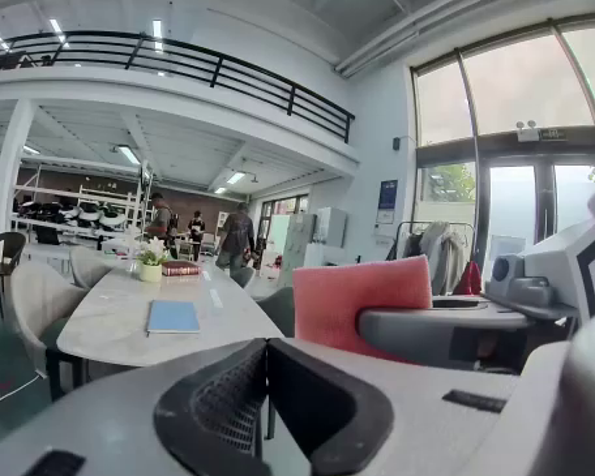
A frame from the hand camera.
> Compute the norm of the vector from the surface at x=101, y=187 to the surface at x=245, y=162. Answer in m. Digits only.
4.64
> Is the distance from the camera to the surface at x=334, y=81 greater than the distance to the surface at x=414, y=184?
Yes.
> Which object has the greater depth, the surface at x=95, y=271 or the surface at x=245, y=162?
surface at x=245, y=162
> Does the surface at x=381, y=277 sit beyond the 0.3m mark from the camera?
No.
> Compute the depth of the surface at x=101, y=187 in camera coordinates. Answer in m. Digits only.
4.05
